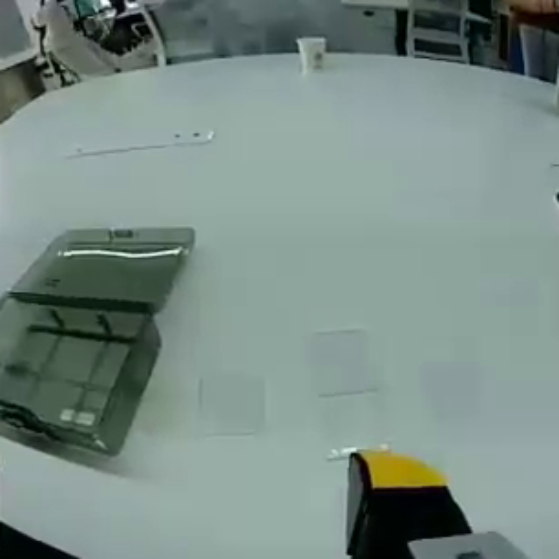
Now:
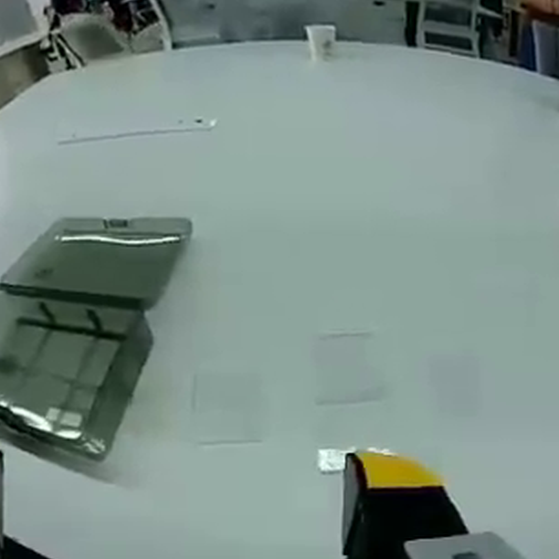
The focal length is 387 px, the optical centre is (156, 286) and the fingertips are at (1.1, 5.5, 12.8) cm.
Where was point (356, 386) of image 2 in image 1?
[355, 383]
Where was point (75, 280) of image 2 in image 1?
[84, 288]
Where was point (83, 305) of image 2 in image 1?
[92, 311]
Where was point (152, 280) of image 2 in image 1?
[158, 287]
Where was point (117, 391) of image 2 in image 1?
[129, 391]
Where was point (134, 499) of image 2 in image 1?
[146, 493]
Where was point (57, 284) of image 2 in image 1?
[67, 291]
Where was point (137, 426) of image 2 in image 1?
[149, 425]
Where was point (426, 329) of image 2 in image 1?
[419, 328]
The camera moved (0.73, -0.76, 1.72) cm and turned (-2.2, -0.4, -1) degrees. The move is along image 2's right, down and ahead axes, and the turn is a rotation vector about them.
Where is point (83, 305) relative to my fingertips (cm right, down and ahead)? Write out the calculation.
Match in image 1: (92, 311)
Lens distortion: small
With the camera's turn undone = (92, 311) rotated by (2.2, 0.4, 1) degrees = (95, 295)
Parallax in x = 95 - 83 = 12 px
Pixels from centre = 95 - 156 = -61 px
Depth = (focal length * move right - pixels from centre * move ahead) / parallax = (387 * 0.73 - (-61) * 1.72) / 12 = (282.51 - (-104.92)) / 12 = 387.43 / 12 = 32.3 cm
Right of the camera: about -6.2 cm
Down from the camera: about 1.7 cm
Offset = (right, down, depth) - fingertips = (-6.2, 1.7, 32.3) - (1.1, 5.5, 12.8) = (-7.3, -3.8, 19.5) cm
Between the fingers? no
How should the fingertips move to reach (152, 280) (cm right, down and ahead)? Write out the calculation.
Match in image 1: (158, 287)
Lens distortion: small
With the camera's turn undone = (158, 287) rotated by (2.2, 0.4, 1) degrees = (161, 272)
Parallax in x = 161 - 152 = 9 px, too small to triangulate
Estimated depth: about 32.6 cm
Right of the camera = (x - centre x) * depth / focal length = (152 - 156) * 32.6 / 387 = -0.3 cm
Down from the camera = (y - centre y) * depth / focal length = (280 - 286) * 32.6 / 387 = -0.5 cm
Offset = (right, down, depth) - fingertips = (-0.3, -0.5, 32.6) - (1.1, 5.5, 12.8) = (-1.4, -6.0, 19.8) cm
Between the fingers? no
